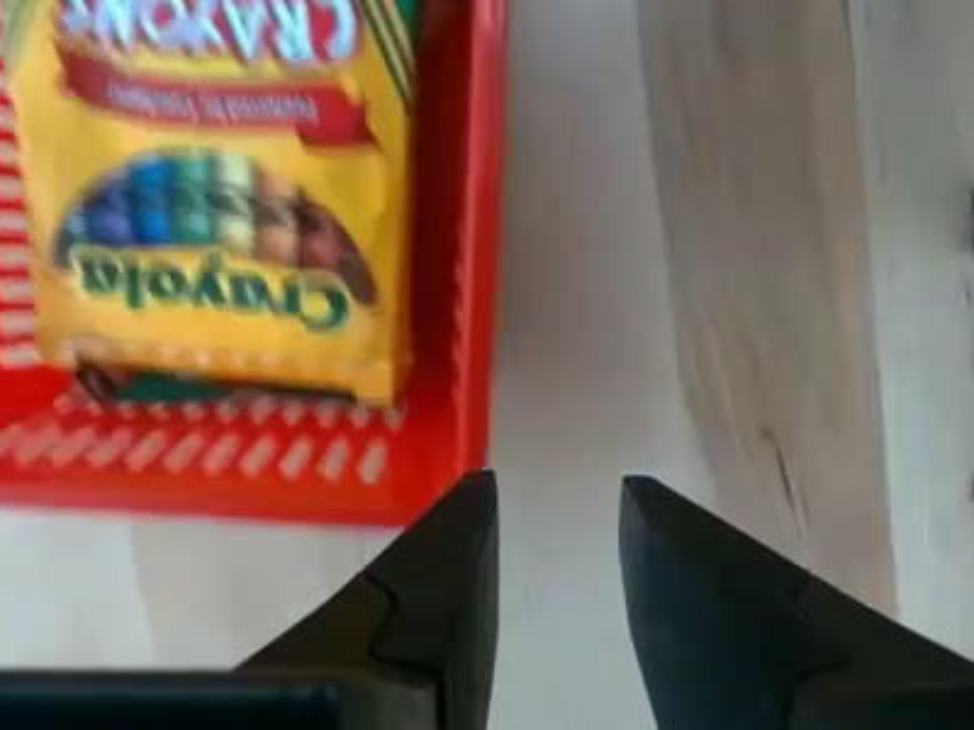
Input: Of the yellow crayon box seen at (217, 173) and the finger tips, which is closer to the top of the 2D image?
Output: The yellow crayon box seen at (217, 173).
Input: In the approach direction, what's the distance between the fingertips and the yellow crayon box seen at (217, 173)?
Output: 4.3 cm.
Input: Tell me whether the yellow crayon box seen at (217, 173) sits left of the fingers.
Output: Yes.
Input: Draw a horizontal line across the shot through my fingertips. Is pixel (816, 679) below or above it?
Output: Below.
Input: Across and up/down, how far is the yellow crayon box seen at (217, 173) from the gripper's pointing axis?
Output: Left 5.7 cm, up 4.3 cm.
